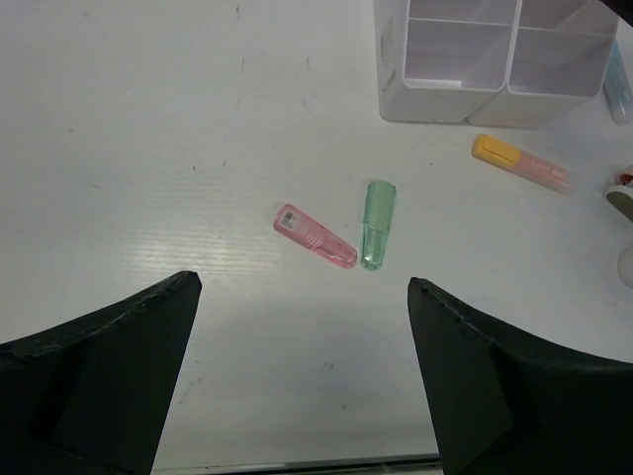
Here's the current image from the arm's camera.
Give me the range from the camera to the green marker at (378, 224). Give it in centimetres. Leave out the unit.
36.8
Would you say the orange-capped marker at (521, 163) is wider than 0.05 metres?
No
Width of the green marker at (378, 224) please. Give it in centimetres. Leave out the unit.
2.6
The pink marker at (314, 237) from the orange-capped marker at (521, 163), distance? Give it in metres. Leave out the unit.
0.228
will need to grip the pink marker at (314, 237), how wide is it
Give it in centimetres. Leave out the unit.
2.6
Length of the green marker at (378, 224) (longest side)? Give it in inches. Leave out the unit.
3.3
